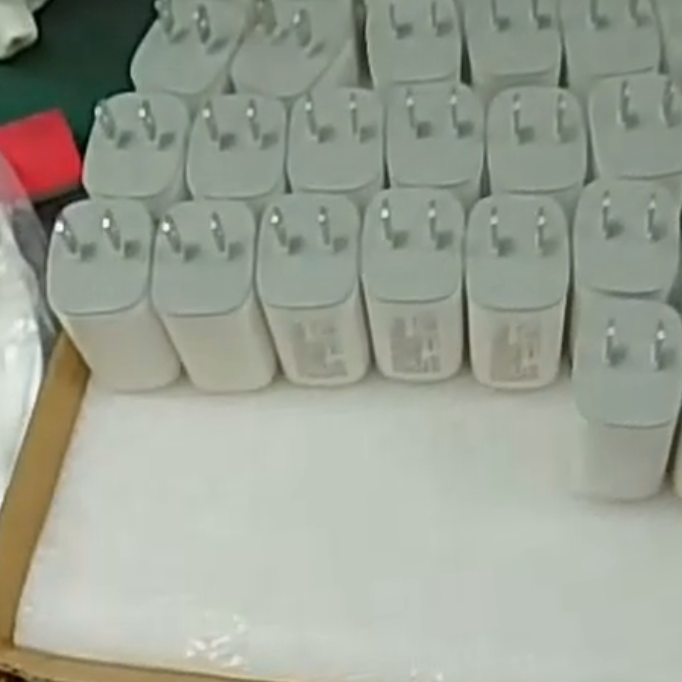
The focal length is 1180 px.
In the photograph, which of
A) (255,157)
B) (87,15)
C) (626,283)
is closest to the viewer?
(626,283)

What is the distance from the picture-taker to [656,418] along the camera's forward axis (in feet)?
1.000

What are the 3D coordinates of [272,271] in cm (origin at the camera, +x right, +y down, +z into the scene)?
(-1.9, -2.0, 34.2)

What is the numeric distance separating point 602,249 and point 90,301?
146 millimetres

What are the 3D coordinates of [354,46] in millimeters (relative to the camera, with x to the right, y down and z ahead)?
(5, -93, 382)

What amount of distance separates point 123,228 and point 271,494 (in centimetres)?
8.8

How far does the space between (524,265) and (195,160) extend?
0.348 feet

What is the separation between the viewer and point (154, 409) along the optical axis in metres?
0.374

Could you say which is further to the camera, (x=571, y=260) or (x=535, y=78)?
(x=535, y=78)

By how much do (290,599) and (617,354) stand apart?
0.114 metres

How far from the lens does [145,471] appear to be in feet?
1.185

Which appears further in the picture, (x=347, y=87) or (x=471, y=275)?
(x=347, y=87)

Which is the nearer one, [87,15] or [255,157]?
[255,157]

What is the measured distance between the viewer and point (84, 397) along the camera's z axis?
0.378m

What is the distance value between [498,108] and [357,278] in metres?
0.071

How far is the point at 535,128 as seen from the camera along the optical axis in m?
0.357

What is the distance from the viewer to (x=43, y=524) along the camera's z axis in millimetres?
357

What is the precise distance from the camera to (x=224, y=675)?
0.323 metres

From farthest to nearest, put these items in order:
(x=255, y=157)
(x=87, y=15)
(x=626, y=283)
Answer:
(x=87, y=15) → (x=255, y=157) → (x=626, y=283)

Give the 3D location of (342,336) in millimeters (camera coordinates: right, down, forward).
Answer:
(1, -1, 346)

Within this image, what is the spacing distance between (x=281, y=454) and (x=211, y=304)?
5.1 cm

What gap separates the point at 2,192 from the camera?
1.350 ft

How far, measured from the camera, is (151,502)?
35.5 cm
